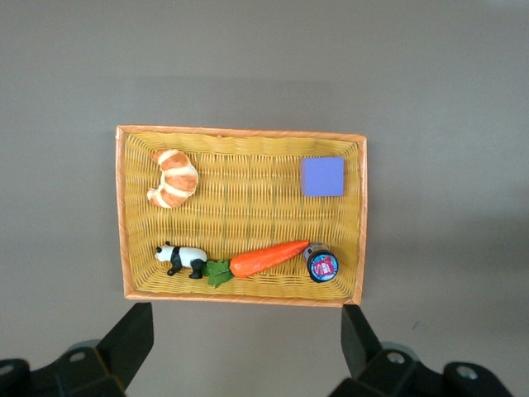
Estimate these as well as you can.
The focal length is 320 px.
For the toy panda to end up at the cube seen at 322,173, does it shift right or left?
1: left 2: right
Answer: 2
Along the horizontal axis of the image, is the toy panda left or right of the small bottle?
1: left 2: right
Answer: 1
Compared with 40 mm, is the cube seen at 322,173 narrower?
1: Yes 2: No
Answer: 2
Does the width of the small bottle fall short of 20 mm?
1: Yes 2: No
Answer: 2
